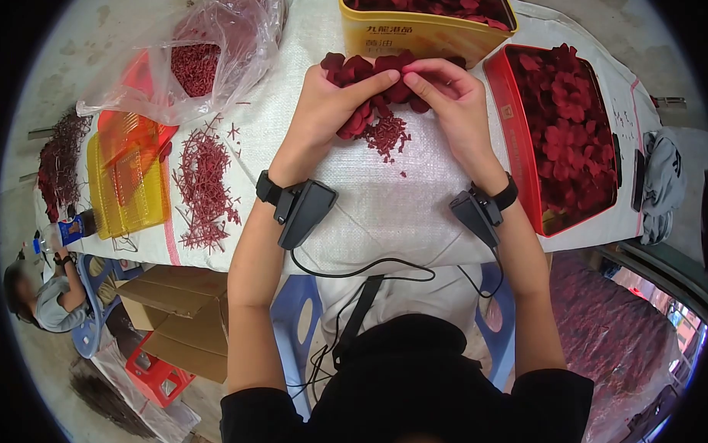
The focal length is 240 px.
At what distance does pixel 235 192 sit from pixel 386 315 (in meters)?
0.337

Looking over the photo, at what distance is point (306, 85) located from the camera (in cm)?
19.8

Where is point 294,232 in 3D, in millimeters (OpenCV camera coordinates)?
(-56, 10, 217)

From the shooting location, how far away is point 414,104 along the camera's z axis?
0.260 meters

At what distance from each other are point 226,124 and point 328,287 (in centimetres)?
33.3

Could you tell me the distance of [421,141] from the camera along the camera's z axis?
0.277 m

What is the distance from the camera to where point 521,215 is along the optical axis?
234 mm

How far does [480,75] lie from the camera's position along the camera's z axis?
249 millimetres

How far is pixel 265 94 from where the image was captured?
10.46 inches

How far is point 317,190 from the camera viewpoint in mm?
208

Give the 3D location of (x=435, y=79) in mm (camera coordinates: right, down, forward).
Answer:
(90, -159, 219)

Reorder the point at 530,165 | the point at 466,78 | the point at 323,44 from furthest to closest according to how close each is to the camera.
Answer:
the point at 323,44 > the point at 530,165 > the point at 466,78

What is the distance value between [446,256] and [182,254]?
0.414 m

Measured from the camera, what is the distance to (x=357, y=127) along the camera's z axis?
0.220 m

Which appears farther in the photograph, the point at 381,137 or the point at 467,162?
the point at 381,137

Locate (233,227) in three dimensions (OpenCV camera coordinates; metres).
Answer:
(-0.172, 0.009, 0.307)

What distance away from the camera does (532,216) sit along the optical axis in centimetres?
24.5

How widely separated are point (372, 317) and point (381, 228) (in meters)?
0.210

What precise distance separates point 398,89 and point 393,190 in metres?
0.127

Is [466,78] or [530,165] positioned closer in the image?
[466,78]

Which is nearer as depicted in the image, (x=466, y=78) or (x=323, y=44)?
(x=466, y=78)

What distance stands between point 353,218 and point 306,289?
0.273 metres

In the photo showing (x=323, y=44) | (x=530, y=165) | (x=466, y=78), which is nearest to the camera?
(x=466, y=78)
